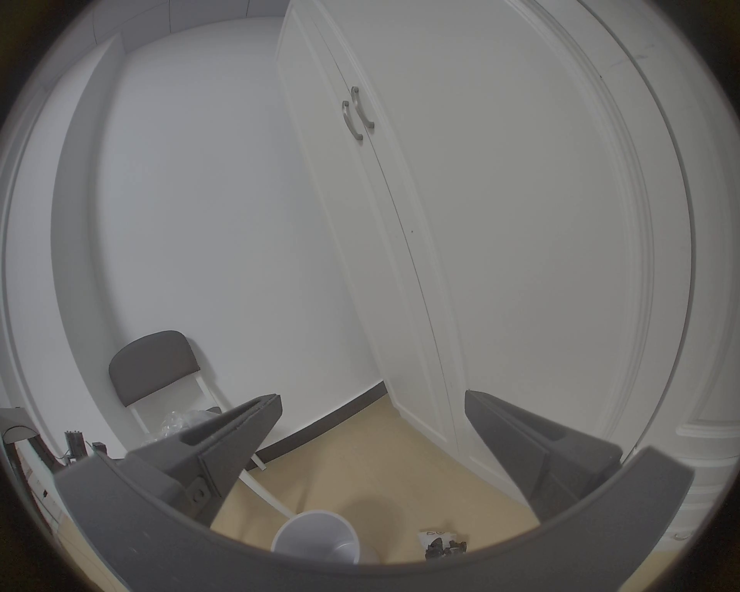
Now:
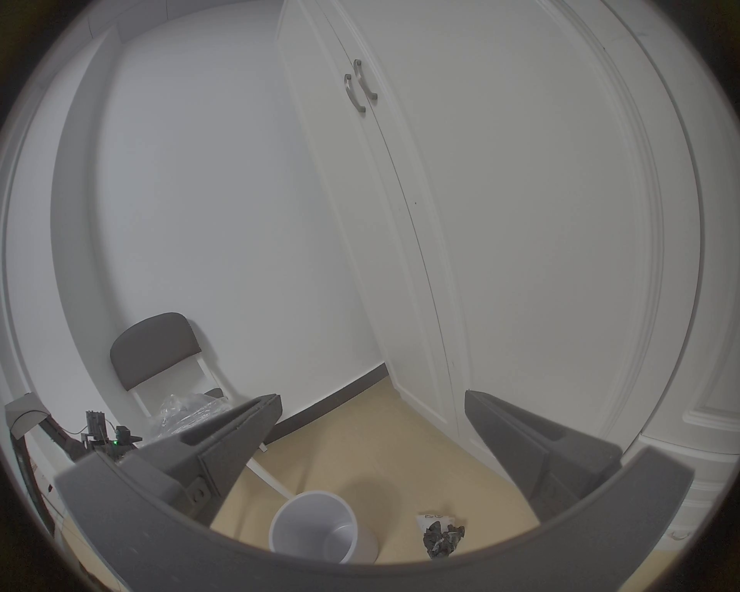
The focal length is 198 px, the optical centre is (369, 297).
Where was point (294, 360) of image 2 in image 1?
[293, 380]
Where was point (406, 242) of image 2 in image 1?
[403, 267]
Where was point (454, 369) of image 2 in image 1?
[452, 389]
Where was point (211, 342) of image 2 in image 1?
[210, 361]
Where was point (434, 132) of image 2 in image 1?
[429, 163]
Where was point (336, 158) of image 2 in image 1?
[334, 183]
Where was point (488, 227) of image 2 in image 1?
[483, 257]
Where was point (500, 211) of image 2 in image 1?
[494, 242]
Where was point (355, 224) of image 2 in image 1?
[353, 247]
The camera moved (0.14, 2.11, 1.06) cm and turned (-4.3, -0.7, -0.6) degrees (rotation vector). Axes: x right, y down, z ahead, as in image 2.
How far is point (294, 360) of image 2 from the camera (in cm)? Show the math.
Same point in image 1: (293, 380)
Lens distortion: too large to triangulate
Depth by eye: about 86.4 cm
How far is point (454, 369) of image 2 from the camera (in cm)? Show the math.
Same point in image 1: (452, 389)
Lens distortion: too large to triangulate
Depth by eye: about 42.1 cm
